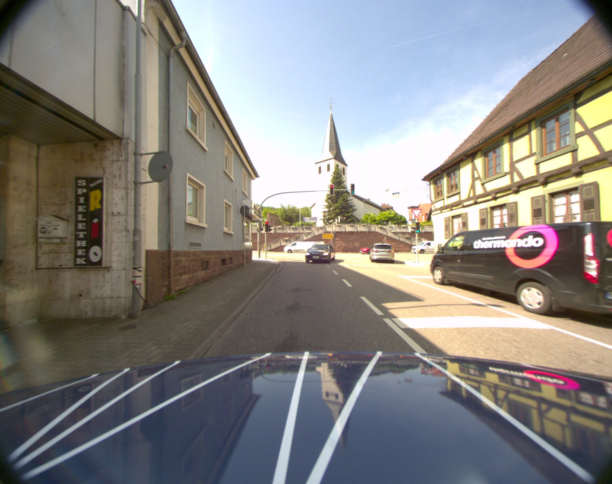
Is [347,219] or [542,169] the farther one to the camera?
[347,219]

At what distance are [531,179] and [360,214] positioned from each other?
47.0 m

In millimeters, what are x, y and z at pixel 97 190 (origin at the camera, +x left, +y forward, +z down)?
(3368, 3450, -867)

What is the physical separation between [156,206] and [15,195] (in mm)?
1986

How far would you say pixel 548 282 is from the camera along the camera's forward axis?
4.31 m

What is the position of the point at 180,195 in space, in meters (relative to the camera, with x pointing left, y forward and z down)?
(3.91, 6.62, -1.50)

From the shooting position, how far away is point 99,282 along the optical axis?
11.1 feet

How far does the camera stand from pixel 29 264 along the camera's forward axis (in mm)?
3131

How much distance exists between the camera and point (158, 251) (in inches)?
200

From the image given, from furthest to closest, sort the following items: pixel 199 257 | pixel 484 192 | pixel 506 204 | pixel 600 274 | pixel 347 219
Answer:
pixel 347 219, pixel 484 192, pixel 506 204, pixel 199 257, pixel 600 274

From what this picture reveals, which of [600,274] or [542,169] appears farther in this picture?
[542,169]

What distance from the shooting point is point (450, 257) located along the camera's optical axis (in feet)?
24.2

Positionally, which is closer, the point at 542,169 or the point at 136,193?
the point at 136,193

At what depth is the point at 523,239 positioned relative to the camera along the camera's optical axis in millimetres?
4967

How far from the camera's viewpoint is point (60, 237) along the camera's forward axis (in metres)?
3.15

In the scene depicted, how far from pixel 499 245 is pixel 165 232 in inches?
335

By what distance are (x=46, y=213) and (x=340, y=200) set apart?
4492 centimetres

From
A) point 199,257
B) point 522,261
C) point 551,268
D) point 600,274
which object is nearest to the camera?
point 600,274

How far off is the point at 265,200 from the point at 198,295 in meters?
14.6

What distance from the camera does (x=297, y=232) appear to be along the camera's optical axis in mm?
42806

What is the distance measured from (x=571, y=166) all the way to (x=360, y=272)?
336 inches

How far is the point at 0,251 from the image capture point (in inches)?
123

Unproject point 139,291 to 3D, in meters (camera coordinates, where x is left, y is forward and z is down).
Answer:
(3.40, 4.36, 0.94)
